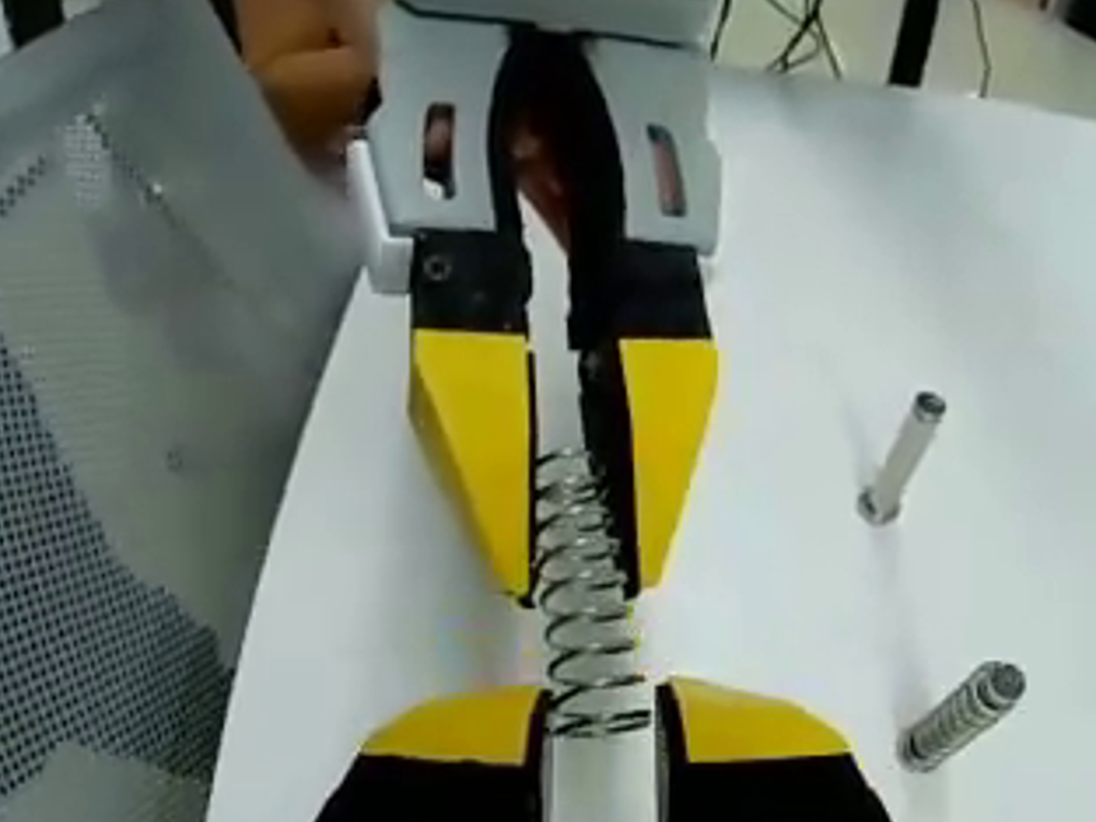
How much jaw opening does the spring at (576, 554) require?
Approximately 0.016 m.
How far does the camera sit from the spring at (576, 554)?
Roughly 0.133 m.
